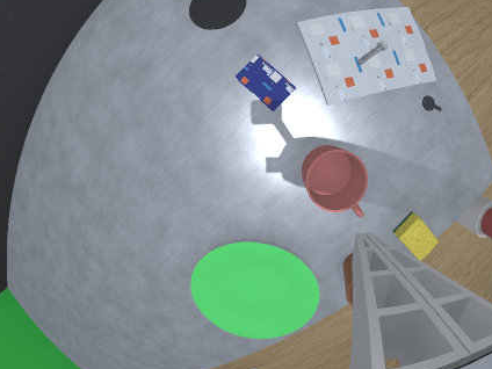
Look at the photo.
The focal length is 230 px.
- left-right and up-down from the gripper axis to the bolt at (373,52): right: 9.6 cm / up: 20.3 cm
- the coaster at (217,6) separation from fingertips: 41.4 cm
- fingertips nearer the key at (429,103) or the card at (265,82): the card
